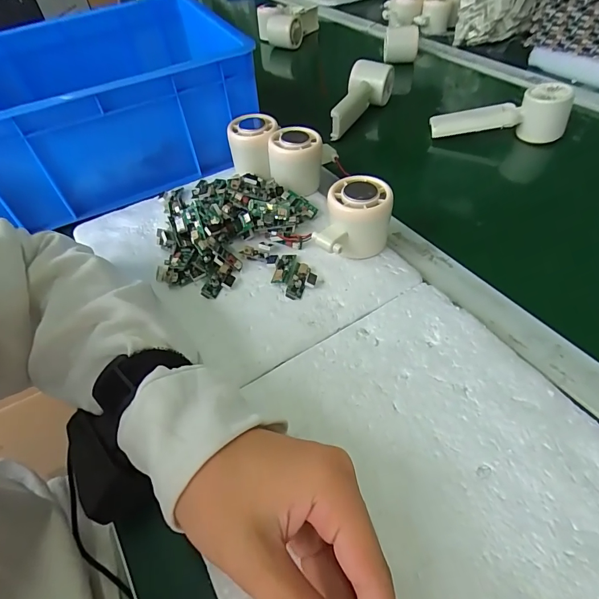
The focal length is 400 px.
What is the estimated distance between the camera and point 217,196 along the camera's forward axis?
1.280 ft

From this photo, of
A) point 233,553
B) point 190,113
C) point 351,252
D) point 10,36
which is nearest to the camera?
point 233,553

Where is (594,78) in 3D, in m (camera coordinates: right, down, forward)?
(0.451, -0.338, 0.604)

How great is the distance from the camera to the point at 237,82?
0.436 metres

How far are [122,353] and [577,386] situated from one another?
312mm

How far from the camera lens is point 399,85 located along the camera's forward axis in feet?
2.261

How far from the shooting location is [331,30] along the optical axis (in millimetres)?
1002

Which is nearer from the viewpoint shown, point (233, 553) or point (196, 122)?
point (233, 553)

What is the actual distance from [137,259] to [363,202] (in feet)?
0.741

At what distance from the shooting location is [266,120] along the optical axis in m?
0.433

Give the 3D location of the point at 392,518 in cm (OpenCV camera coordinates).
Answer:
(5.4, 12.6, 22.7)

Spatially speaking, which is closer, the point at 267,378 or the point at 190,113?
the point at 267,378

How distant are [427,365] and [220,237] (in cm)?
21.0

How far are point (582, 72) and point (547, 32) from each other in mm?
86

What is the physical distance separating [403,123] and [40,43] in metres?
0.758

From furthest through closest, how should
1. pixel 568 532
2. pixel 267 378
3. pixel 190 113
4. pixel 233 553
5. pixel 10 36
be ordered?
1. pixel 10 36
2. pixel 190 113
3. pixel 267 378
4. pixel 568 532
5. pixel 233 553

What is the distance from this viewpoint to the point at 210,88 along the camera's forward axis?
1.358 ft

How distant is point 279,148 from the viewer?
0.400 metres

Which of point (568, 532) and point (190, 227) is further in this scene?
point (190, 227)

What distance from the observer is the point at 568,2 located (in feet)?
1.949

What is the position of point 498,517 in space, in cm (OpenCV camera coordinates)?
(11.3, 12.4, 22.4)

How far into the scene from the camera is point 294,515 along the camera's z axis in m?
0.173

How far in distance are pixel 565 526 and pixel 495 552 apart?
0.045m
